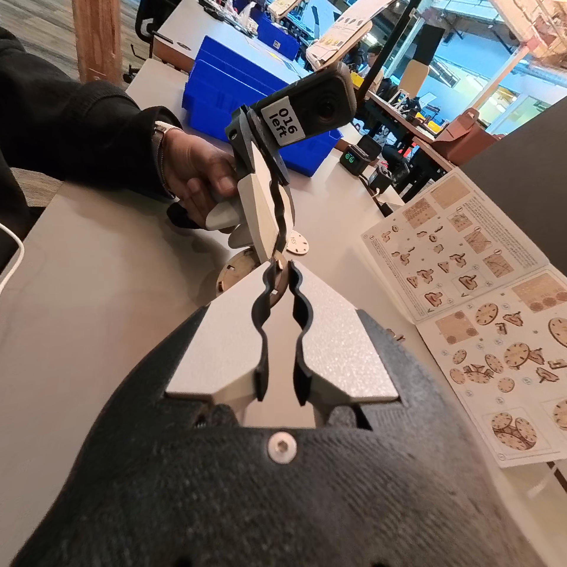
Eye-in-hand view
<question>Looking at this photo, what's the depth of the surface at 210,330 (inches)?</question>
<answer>roughly 3 inches</answer>
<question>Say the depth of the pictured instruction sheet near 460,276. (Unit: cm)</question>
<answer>roughly 34 centimetres</answer>
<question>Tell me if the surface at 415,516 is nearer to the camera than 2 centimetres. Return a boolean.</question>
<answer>false</answer>
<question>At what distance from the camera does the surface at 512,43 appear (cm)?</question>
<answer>roughly 468 centimetres</answer>
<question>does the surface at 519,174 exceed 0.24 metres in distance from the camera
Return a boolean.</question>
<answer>true</answer>
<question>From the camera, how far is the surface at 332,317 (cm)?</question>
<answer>roughly 9 centimetres</answer>
